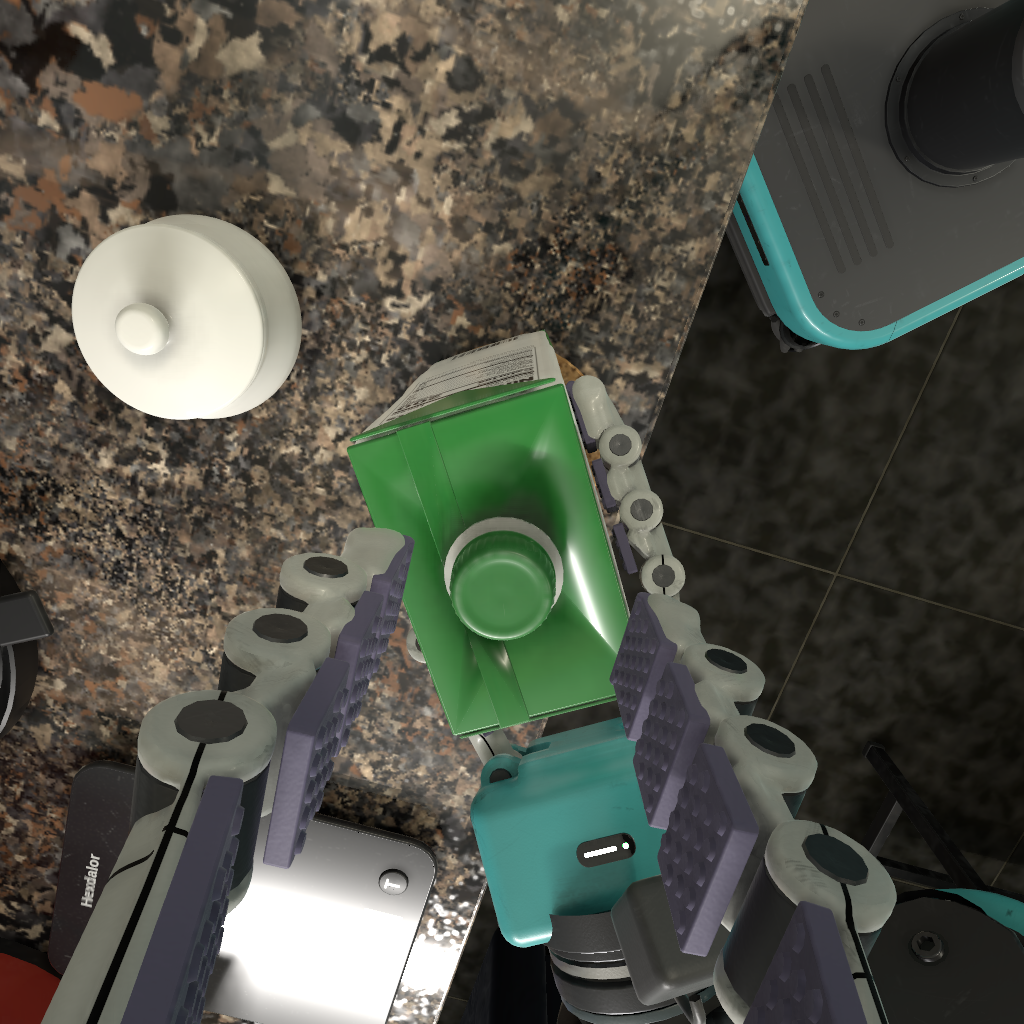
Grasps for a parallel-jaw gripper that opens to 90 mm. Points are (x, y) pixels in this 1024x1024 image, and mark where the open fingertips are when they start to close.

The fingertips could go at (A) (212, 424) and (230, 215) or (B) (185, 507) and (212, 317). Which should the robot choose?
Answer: A

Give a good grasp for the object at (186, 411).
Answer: [[154, 206], [190, 420]]

